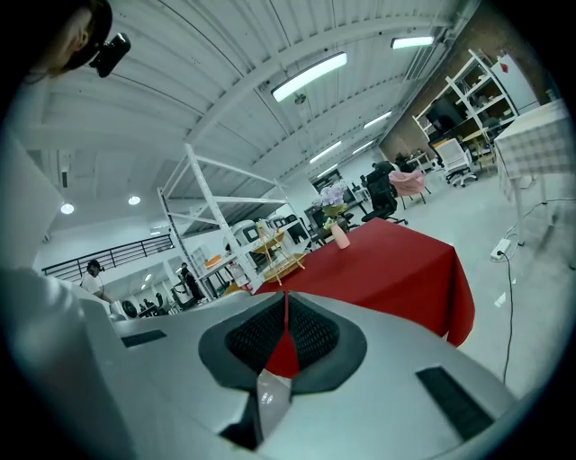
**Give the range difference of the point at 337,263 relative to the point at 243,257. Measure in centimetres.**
-32.0

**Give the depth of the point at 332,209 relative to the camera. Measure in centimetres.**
56.8

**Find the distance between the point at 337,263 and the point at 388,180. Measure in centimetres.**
238.3

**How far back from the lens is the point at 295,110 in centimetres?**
218.6

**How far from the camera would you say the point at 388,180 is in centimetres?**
201.7

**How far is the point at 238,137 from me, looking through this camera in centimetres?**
216.1

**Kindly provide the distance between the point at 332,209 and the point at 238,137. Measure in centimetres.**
251.1

